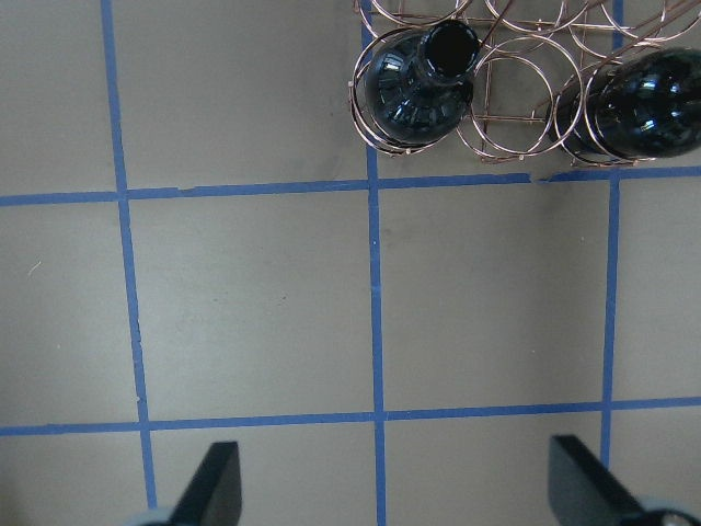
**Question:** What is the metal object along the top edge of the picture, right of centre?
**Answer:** It is a copper-coloured wire rack made of rings.

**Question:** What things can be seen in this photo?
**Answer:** Two dark bottles, a wire rack, blue tape lines, a grey surface, gripper fingers

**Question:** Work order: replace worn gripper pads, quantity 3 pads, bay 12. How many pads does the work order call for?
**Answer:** 3 pads

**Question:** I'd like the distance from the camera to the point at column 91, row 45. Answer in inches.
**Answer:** 18.5

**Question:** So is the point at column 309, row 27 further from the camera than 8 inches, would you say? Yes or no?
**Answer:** Yes.

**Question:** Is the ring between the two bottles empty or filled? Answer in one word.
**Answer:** Empty

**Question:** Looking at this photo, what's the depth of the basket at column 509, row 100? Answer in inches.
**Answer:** 19.0

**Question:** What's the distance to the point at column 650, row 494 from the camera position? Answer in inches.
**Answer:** 21.3

